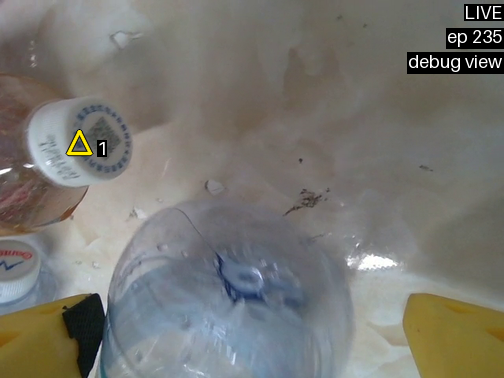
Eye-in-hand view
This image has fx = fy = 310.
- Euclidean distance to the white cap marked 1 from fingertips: 0.075 m
